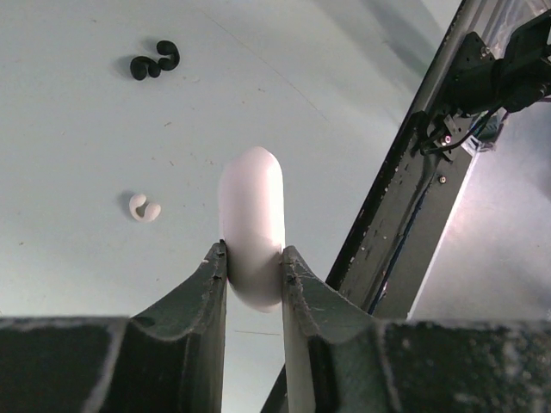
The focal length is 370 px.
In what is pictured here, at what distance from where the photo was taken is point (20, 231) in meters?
0.292

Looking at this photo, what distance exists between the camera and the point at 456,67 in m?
0.535

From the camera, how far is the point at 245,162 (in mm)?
138

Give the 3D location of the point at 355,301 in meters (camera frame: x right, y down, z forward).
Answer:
(0.096, 0.116, 0.454)

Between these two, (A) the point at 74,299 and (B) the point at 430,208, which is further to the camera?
(B) the point at 430,208

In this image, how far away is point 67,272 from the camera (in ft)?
1.009

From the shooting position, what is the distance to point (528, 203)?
0.637 metres

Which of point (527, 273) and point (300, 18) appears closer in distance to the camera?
point (300, 18)

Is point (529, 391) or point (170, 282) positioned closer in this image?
point (529, 391)

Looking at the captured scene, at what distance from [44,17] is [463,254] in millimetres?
581

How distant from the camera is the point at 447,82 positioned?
0.529 meters

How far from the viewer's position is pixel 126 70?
33.4 centimetres

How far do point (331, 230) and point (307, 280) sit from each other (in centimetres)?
34.2

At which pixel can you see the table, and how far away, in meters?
[23,130], 0.294 meters

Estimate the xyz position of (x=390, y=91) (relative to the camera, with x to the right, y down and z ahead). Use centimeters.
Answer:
(15.1, -15.1, 49.2)

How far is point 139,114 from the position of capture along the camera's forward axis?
1.111 ft

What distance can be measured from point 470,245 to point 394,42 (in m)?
0.314

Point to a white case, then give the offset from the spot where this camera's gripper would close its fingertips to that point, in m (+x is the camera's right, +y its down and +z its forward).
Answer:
(251,198), offset (-0.002, -0.022, -0.013)

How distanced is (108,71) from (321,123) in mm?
234
